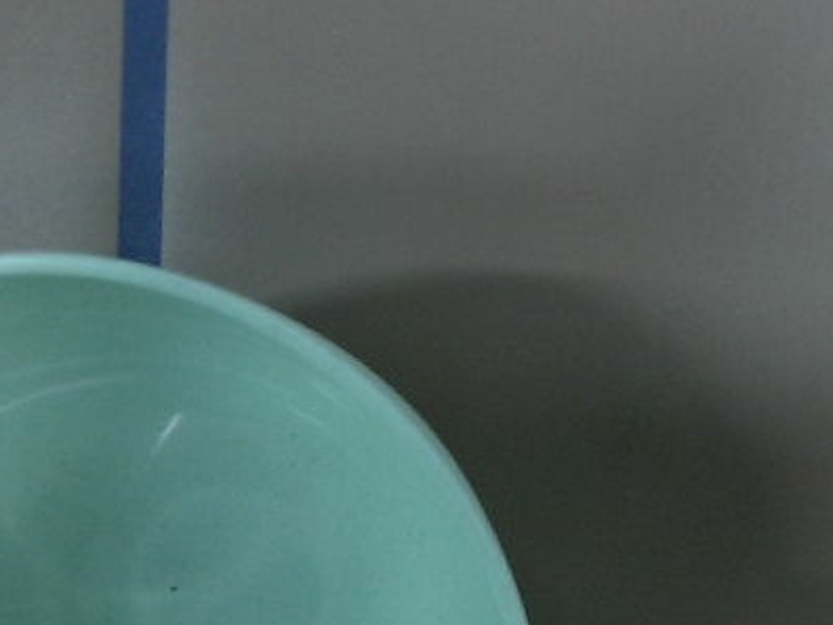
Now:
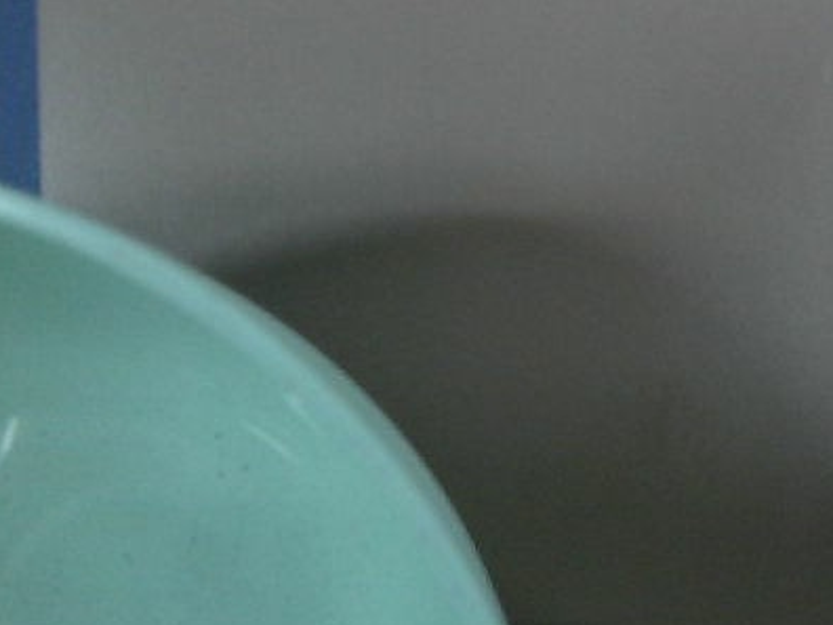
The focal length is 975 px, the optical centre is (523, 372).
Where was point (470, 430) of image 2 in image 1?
[482, 437]
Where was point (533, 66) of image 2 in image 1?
[540, 163]
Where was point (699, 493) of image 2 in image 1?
[656, 491]
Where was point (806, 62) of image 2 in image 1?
[747, 168]
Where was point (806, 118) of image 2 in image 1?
[745, 211]
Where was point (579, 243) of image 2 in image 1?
[571, 297]
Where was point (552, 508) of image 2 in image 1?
[543, 498]
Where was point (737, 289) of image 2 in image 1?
[689, 337]
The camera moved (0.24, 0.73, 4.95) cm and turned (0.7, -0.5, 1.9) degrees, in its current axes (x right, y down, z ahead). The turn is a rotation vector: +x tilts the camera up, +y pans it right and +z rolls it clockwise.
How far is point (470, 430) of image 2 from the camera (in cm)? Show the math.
Match in image 1: (482, 437)
Lens distortion: small
With the camera's turn undone = (482, 437) rotated by (-0.7, 0.5, -1.9) degrees = (493, 450)
Disparity in x = 493 - 470 = 23 px
Pixels from centre = 493 - 523 = -30 px
Depth = (focal length * move right - pixels from centre * move ahead) / disparity = (975 * 0.24 - (-30) * 4.95) / 23 = (234 - (-148.5)) / 23 = 382.5 / 23 = 16.6 cm
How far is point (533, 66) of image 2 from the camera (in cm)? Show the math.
Match in image 1: (540, 163)
Lens distortion: small
With the camera's turn undone = (540, 163) rotated by (-0.7, 0.5, -1.9) degrees = (542, 175)
Disparity in y = 175 - 66 = 109 px
Pixels from centre = 175 - 372 = -197 px
Depth = (focal length * move down - pixels from centre * move ahead) / disparity = (975 * 0.73 - (-197) * 4.95) / 109 = (711.75 - (-975.15)) / 109 = 1686.9 / 109 = 15.5 cm
